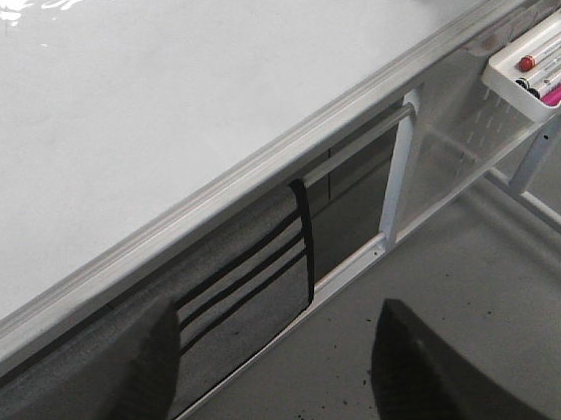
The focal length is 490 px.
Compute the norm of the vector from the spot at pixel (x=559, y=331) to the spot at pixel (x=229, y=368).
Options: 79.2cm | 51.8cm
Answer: 79.2cm
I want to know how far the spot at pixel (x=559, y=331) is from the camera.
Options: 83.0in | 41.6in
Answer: 41.6in
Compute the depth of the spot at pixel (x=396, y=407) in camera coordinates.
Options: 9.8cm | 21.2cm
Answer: 9.8cm
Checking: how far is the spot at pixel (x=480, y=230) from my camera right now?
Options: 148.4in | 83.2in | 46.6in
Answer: 46.6in
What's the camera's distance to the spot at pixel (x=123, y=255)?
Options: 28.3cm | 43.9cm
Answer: 28.3cm
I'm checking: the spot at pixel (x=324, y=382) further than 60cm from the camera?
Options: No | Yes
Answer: Yes
